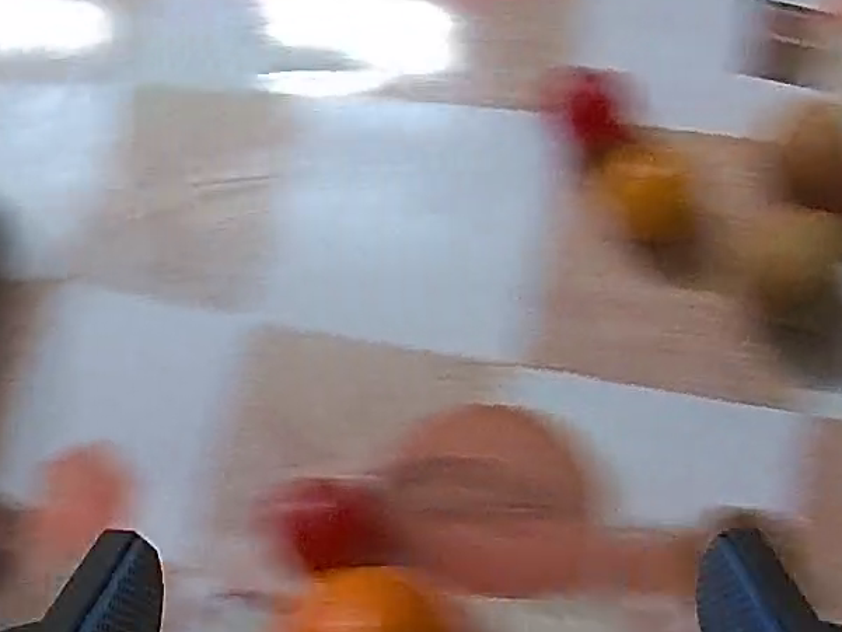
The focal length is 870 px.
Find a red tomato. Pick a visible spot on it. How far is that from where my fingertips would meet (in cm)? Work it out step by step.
Where the fingertips would meet: pixel (435, 556), depth ≈ 12.9 cm
Red tomato: pixel (327, 523), depth ≈ 17.3 cm
Ahead = object depth - fingertip depth = 17.3 - 12.9 = 4.4 cm
Right of the fingertips ≈ -2.2 cm
Down from the fingertips ≈ 0.6 cm
Total distance = √(ahead² + right² + down²) = √(4.4² + (-2.2)² + 0.6²) = 5.0 cm
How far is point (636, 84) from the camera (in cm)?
20.5
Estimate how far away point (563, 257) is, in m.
0.197
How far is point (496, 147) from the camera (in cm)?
20.9
